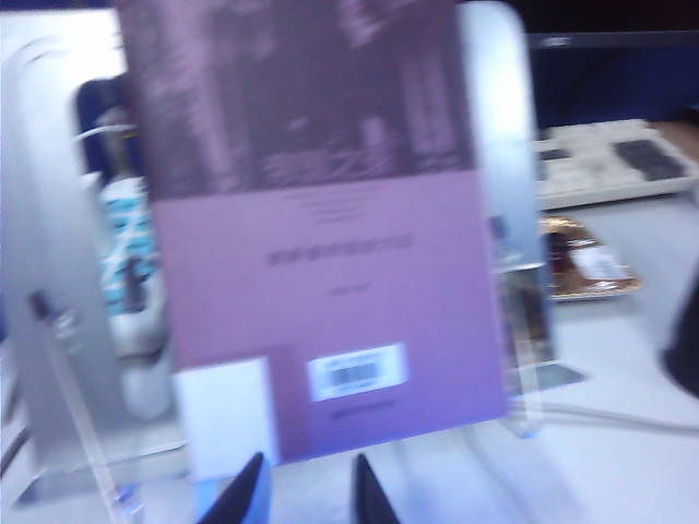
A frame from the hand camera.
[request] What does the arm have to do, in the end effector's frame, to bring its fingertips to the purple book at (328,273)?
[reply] 0.5 centimetres left, 2.5 centimetres down, 11.5 centimetres forward
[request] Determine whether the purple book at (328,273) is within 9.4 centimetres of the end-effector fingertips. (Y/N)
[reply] N
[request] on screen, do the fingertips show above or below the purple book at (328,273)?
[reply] below
